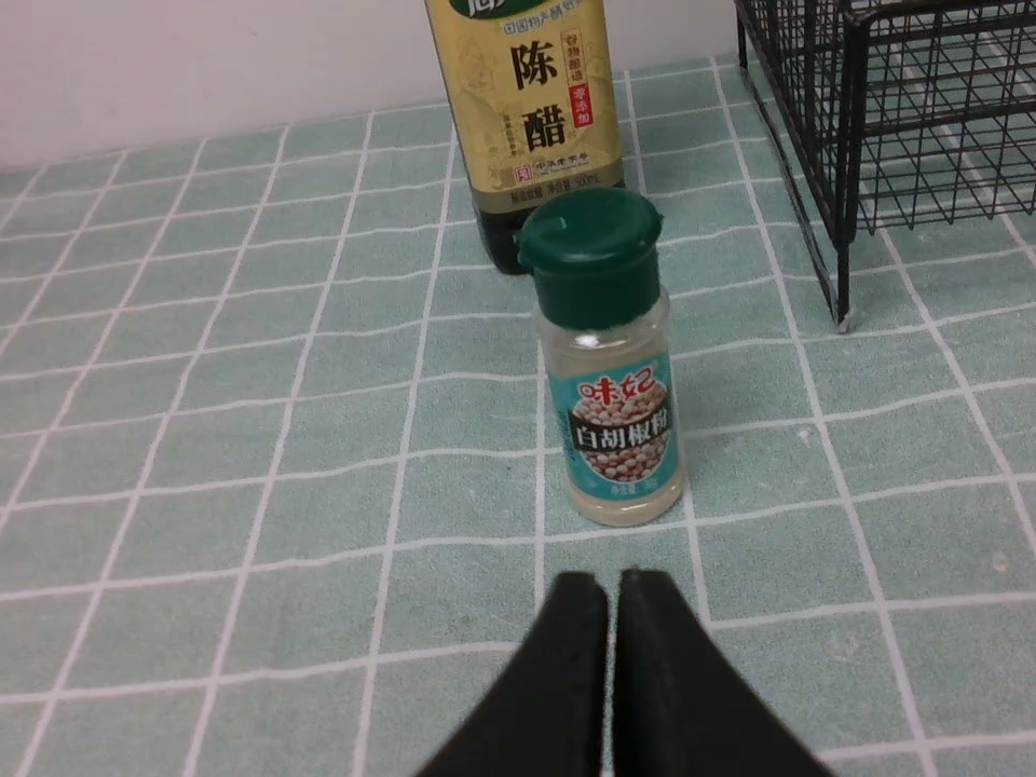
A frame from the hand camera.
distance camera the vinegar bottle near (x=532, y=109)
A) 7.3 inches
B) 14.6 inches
B)

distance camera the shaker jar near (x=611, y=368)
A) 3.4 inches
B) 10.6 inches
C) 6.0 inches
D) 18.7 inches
B)

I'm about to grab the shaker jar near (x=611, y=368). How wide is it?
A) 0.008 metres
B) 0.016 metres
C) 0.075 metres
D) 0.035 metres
D)

